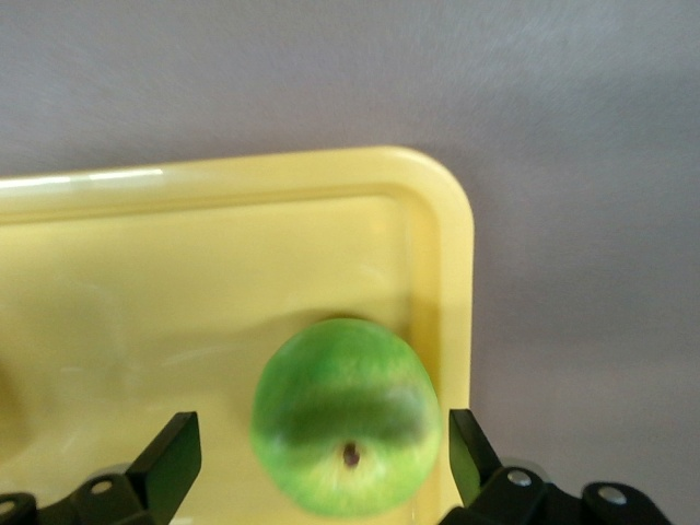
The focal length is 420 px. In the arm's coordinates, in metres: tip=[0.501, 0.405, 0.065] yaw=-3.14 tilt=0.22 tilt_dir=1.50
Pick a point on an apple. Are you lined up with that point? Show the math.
Apple: at (347, 430)
Going straight down, the gripper lands at: (324, 418)
Error right in the picture ≈ 0.009 m
Error up in the picture ≈ -0.001 m
Picture right, in the arm's axes = (cos(yaw), sin(yaw)) = (cos(-3.14), sin(-3.14)) = (-1.000, -0.002)
Picture up, in the arm's axes = (-sin(yaw), cos(yaw)) = (0.002, -1.000)
Move = error right · picture right + error up · picture up = 0.009 · (-1.000, -0.002) + (-0.001) · (0.002, -1.000) = (-0.009, 0.001) m
Goal = tip + move = (0.501, 0.405) + (-0.009, 0.001) = (0.492, 0.406) m
Length of the move = √((-0.009)² + 0.001²) = 0.009 m
Lined up (within 0.02 m)? 0.009 < 0.02, so yes
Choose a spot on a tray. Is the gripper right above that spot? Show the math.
Tray: at (220, 176)
Going straight down, the gripper lands at: (324, 418)
Error right in the picture ≈ -0.041 m
Error up in the picture ≈ 0.088 m
Picture right, in the arm's axes = (cos(yaw), sin(yaw)) = (cos(-3.14), sin(-3.14)) = (-1.000, -0.002)
Picture up, in the arm's axes = (-sin(yaw), cos(yaw)) = (0.002, -1.000)
Move = error right · picture right + error up · picture up = -0.041 · (-1.000, -0.002) + 0.088 · (0.002, -1.000) = (0.041, -0.088) m
Goal = tip + move = (0.501, 0.405) + (0.041, -0.088) = (0.542, 0.317) m
Length of the move = √(0.041² + (-0.088)²) = 0.097 m
Lined up (within 0.02 m)? 0.097 ≥ 0.02, so no
